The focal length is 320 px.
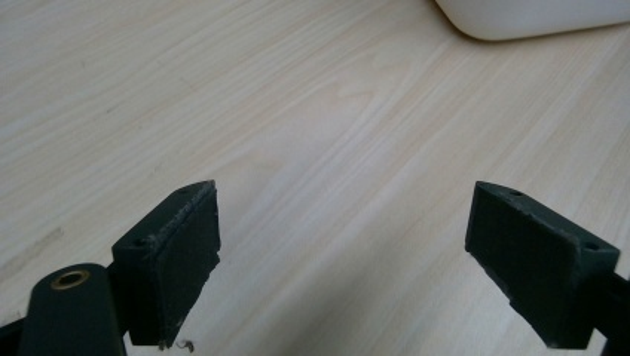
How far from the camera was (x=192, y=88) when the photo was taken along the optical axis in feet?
0.69

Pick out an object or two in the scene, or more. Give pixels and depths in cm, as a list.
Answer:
- bin (534, 18): 20.9 cm

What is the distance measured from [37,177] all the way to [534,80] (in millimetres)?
310

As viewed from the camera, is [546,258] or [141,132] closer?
[546,258]

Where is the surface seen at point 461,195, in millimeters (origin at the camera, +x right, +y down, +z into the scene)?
(78, 9, 173)

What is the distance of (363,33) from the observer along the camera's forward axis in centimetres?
23.8

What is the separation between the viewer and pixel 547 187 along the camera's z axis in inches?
6.89

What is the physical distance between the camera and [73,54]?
227 mm

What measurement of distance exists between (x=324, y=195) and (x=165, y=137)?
10.1 cm

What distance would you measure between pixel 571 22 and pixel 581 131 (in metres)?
0.08

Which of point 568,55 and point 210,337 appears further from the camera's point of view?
point 568,55

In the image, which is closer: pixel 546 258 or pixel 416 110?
pixel 546 258

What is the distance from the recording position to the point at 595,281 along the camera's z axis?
0.207ft

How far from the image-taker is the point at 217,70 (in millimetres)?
218

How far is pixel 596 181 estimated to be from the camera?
177mm

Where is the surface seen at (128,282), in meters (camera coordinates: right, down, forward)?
(-0.037, 0.021, 0.064)

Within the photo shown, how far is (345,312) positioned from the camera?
0.471 feet

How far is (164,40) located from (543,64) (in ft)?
0.89
